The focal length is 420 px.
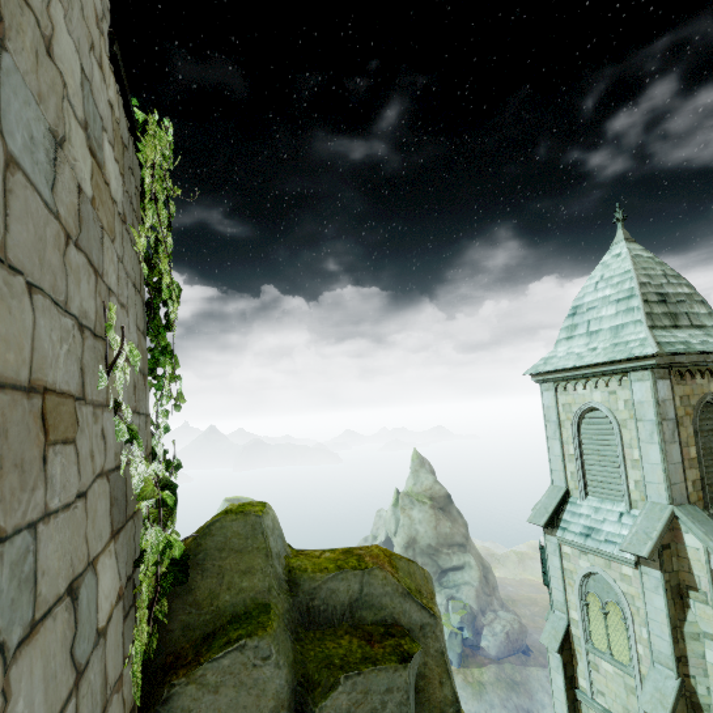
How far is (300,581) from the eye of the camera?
3.12m

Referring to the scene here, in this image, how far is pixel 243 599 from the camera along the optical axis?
2854 mm

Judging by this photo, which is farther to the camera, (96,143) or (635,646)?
(635,646)

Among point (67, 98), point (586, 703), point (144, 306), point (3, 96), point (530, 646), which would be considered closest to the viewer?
point (3, 96)

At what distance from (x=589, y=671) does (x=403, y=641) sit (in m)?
18.0

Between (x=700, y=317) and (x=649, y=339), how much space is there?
12.0 ft

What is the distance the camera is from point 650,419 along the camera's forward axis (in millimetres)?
14076

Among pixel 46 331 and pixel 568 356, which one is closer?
pixel 46 331

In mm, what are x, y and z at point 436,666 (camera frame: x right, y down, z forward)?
(611, 2407, 3122)

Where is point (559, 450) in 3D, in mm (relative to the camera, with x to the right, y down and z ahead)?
(8420, 4004, 17609)

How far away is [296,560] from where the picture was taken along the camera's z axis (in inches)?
130

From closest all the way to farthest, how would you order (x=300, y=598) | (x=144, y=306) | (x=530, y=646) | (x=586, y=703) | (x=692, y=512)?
(x=300, y=598), (x=144, y=306), (x=692, y=512), (x=586, y=703), (x=530, y=646)

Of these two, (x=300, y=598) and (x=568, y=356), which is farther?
(x=568, y=356)

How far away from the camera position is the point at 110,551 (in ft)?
6.97

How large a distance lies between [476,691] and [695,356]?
5743 cm

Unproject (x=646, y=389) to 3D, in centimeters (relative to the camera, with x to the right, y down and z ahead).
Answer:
(958, 115, 1420)

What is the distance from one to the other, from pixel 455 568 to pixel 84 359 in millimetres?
75648

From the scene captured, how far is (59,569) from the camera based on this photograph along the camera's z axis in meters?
1.40

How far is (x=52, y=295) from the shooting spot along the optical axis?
1.56 m

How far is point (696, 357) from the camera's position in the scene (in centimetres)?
1439

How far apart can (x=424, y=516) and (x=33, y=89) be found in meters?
74.4

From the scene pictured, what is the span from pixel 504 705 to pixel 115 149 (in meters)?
69.7

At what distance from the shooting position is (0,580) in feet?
3.33
